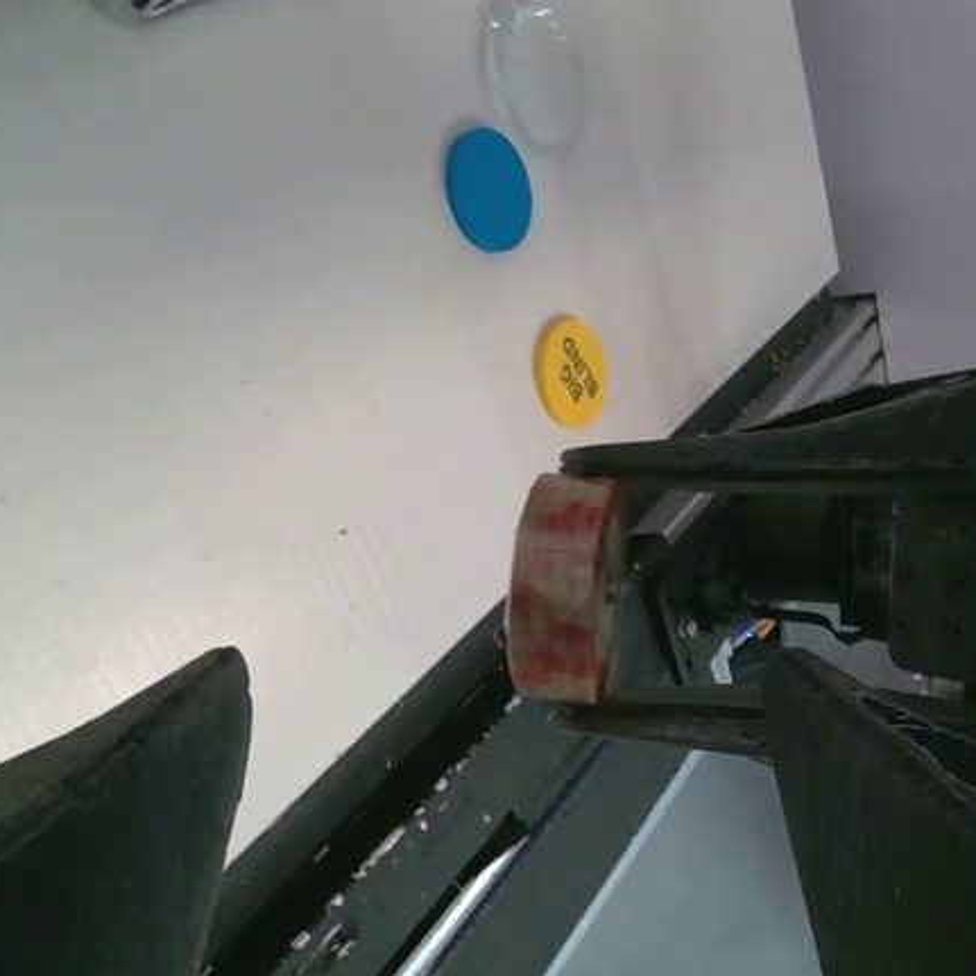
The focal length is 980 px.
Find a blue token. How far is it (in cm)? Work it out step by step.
Pixel: (488, 182)
Edges: (489, 127), (489, 252)
Size in pixels = 252 − 127 = 125 px
Physical size ≈ 5.2 cm
Distance from the camera = focal length × physical size / size in pixels = 980 × 5.2 / 125 = 40.8 cm
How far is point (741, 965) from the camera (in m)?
0.607
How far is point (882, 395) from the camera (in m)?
0.200
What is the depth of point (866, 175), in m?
0.734
